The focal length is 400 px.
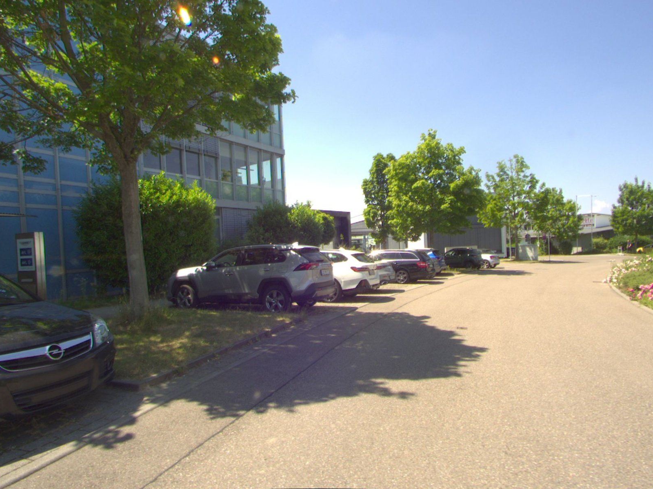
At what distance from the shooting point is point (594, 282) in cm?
1876

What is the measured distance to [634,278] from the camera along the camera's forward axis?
13.6 m

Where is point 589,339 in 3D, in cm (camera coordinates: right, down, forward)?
(448, 156, 693)

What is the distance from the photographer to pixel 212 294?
10015mm

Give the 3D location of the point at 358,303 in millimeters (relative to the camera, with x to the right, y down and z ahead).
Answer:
(914, 1623, 11473)

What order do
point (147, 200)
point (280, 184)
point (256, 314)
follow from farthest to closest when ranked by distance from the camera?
point (280, 184), point (147, 200), point (256, 314)

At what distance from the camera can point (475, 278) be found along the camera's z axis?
21.5 meters

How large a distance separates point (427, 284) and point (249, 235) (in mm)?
8685

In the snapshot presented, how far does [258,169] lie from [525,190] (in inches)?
1001

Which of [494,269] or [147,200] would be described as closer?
[147,200]

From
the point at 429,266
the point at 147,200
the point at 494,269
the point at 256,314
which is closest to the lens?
the point at 256,314

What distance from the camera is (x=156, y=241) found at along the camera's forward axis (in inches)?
507

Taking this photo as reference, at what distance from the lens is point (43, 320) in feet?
11.8

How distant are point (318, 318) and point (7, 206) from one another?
11.1 meters

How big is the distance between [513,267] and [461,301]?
22.4 m

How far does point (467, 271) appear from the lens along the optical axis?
25.5 meters

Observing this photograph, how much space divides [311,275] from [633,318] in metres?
7.28

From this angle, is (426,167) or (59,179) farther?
(426,167)

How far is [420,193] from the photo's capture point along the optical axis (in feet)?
80.5

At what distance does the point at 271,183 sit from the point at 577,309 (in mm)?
20781

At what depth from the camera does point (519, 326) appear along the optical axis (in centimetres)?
817

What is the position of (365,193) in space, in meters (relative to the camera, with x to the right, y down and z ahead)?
(3.03, -3.78, 31.13)

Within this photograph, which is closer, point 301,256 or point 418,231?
point 301,256
